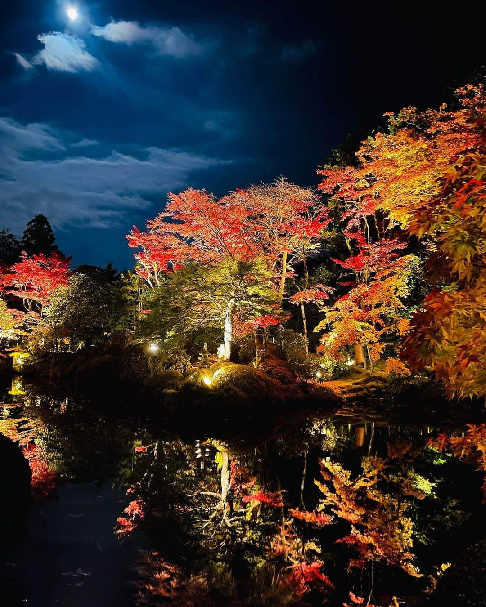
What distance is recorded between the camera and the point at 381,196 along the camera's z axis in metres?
11.6

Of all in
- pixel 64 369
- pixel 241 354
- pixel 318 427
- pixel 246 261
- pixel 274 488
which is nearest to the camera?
pixel 274 488

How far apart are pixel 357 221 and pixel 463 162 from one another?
13.0 m

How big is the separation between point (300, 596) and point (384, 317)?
53.3 ft

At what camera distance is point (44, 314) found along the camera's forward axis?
23.2m

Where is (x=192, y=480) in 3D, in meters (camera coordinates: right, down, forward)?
(-0.81, 2.85, 5.69)

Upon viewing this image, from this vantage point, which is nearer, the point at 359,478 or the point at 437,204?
the point at 437,204

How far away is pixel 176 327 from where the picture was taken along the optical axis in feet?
39.1

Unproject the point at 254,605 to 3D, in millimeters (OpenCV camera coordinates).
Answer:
(93, 2460, 2879)

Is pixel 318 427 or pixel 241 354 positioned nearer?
pixel 318 427

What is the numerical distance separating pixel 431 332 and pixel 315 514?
2.85 m

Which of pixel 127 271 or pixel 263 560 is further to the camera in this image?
pixel 127 271

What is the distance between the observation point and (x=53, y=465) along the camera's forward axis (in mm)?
6160

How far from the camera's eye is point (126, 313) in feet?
65.5

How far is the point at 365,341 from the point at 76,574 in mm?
12526

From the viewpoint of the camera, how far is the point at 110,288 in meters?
20.8

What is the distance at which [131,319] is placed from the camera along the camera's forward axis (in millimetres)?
20188

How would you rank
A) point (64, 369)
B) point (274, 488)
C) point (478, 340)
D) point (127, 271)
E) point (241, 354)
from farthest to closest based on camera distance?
point (127, 271) > point (64, 369) > point (241, 354) > point (274, 488) > point (478, 340)

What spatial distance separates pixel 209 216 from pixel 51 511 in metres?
12.9

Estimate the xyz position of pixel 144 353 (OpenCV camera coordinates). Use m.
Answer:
(-4.02, 2.05, 14.49)

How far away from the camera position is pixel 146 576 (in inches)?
128

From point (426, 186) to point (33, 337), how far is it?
2124 centimetres

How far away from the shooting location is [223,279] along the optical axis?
1144 cm
